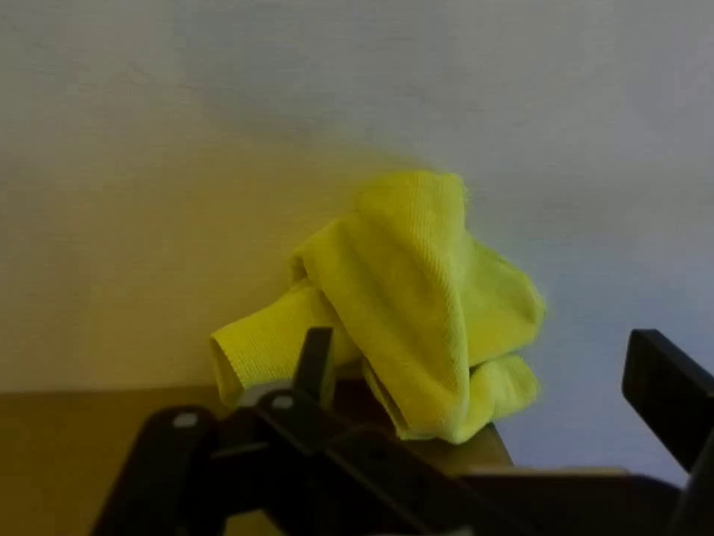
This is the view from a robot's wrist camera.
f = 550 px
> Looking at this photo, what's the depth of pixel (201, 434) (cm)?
About 10.4 cm from the camera.
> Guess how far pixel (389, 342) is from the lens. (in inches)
Somewhere near 11.3 in.
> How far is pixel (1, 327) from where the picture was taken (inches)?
Around 13.6 in.
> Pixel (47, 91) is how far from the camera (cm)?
Close to 29.9 cm.
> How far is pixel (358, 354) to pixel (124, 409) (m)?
It comes to 0.157 m.
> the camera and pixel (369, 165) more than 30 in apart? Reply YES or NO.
NO
